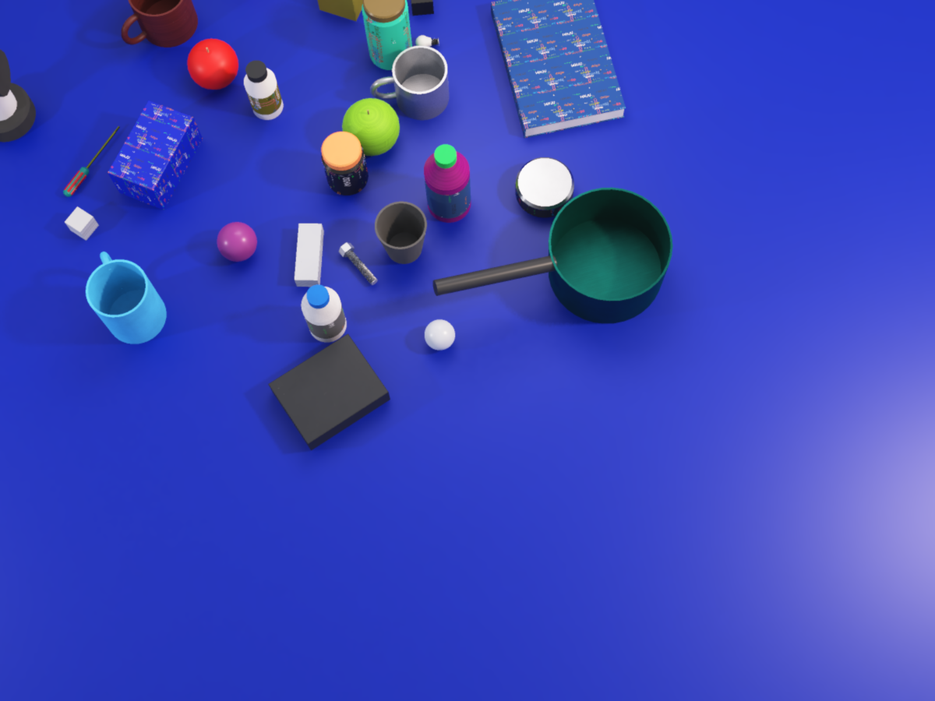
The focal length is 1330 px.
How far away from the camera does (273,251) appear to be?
1.941 m

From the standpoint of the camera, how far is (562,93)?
1.986 metres

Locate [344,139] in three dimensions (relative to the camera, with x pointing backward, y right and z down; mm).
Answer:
(-1894, -174, -300)

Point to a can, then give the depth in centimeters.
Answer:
[544, 187], 192.7 centimeters

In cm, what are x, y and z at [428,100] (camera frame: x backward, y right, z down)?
(-195.8, -5.7, -36.6)

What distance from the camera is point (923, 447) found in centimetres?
182.2

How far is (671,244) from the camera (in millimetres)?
1828

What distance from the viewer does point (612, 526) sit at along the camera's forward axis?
1.795m

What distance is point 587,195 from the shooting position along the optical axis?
1.863m

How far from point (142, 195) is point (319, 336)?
1.125ft

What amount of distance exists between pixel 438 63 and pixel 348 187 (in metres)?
0.234

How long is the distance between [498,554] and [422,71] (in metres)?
0.743

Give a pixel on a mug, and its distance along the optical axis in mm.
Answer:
(121,296), 1919 mm

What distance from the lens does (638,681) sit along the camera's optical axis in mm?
1728

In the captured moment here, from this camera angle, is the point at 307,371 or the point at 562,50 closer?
the point at 307,371

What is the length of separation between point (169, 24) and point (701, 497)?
3.442 ft

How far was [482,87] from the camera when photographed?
2024mm

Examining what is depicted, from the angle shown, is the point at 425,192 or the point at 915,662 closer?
the point at 915,662

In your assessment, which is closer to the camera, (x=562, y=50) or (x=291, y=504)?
(x=291, y=504)
